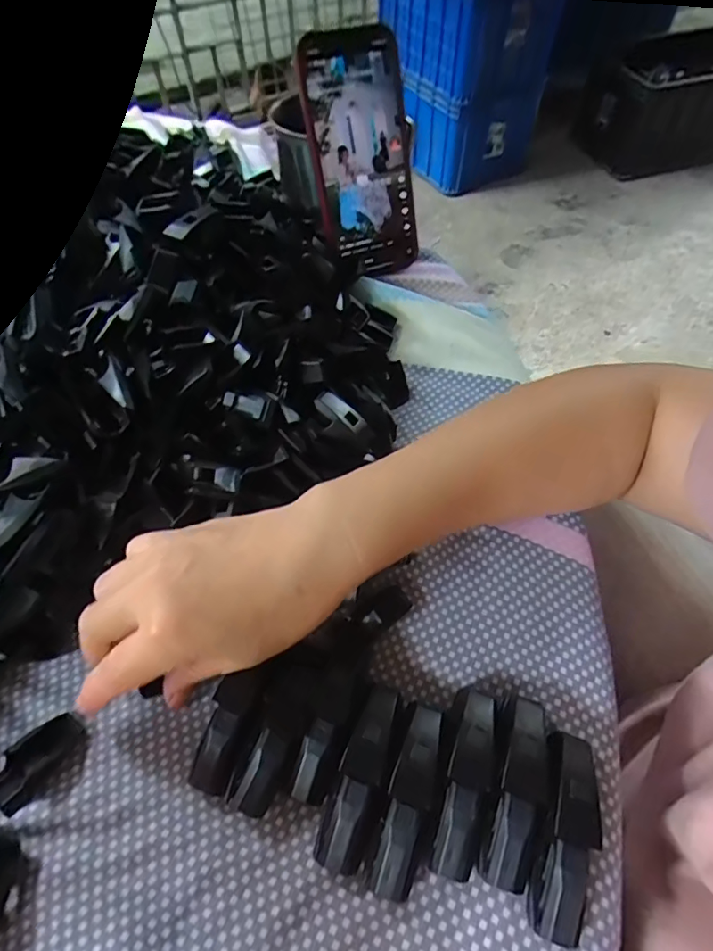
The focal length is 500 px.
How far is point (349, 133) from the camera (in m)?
0.376
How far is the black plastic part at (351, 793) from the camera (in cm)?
21.9
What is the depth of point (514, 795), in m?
0.203
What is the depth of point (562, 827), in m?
0.198
